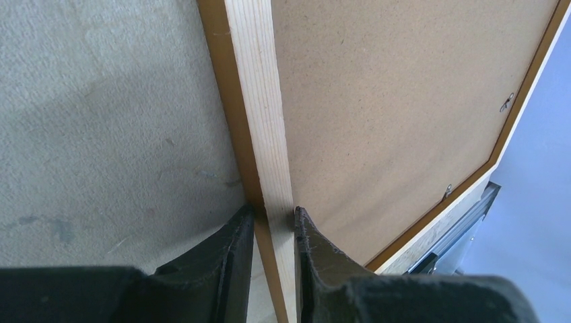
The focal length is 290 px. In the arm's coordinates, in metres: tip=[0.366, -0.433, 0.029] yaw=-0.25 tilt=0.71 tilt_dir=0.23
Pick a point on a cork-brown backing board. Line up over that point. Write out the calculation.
Cork-brown backing board: pixel (403, 70)
Where the gripper would land: (274, 211)
Gap right in the picture ~ 0.091 m
Gap up in the picture ~ 0.058 m
Picture right, in the arm's axes = (cos(yaw), sin(yaw)) = (cos(-0.25), sin(-0.25)) = (0.969, -0.247)
Picture up, in the arm's axes = (-sin(yaw), cos(yaw)) = (0.247, 0.969)
Move = gap right * picture right + gap up * picture up = 0.091 * (0.969, -0.247) + 0.058 * (0.247, 0.969) = (0.103, 0.034) m
Target = tip + move = (0.366, -0.433) + (0.103, 0.034) = (0.469, -0.399) m
Distance to move = sqrt(0.103**2 + 0.034**2) = 0.108 m
Already lined up (within 0.02 m)? 0.108 >= 0.02, so no
